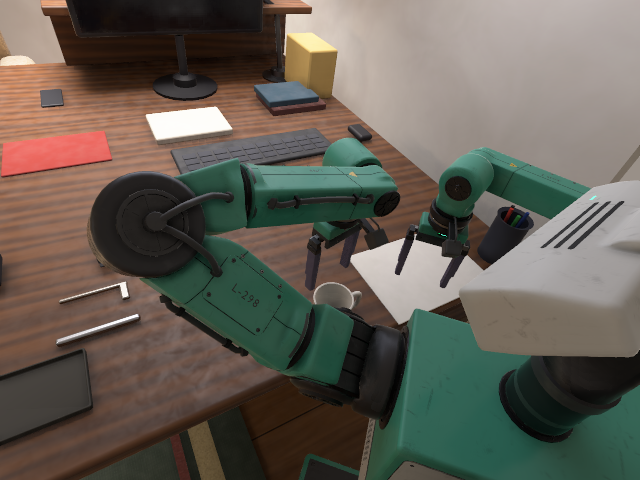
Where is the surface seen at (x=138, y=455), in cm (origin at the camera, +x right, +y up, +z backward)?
(-61.6, -73.1, -125.6)

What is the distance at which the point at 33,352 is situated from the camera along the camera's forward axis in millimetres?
741

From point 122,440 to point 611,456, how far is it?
2.302ft

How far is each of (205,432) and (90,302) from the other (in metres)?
0.742

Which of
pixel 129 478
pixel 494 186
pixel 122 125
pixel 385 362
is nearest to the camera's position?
pixel 385 362

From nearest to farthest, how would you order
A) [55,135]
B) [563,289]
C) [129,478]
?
[563,289], [129,478], [55,135]

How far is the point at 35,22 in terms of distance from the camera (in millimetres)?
2599

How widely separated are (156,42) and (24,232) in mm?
1274

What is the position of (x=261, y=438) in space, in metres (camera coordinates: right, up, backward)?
(-0.214, -0.726, -1.354)

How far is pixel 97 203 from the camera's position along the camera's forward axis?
0.283m

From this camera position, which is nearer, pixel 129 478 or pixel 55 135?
pixel 129 478

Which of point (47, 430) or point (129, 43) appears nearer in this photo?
point (47, 430)

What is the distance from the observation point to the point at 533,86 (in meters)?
1.121

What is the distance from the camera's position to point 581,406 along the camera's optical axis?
28.6 cm

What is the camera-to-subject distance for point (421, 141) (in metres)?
1.589

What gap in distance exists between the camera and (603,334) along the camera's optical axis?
182 millimetres

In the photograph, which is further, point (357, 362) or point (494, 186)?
point (494, 186)

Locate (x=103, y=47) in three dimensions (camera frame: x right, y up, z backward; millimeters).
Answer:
(-1008, 896, -1723)

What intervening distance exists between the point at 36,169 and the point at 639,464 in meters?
1.468

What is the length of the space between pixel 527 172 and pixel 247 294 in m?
0.474

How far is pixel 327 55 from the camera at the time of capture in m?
1.626

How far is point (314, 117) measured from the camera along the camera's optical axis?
5.320ft

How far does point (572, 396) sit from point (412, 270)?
73.5 centimetres
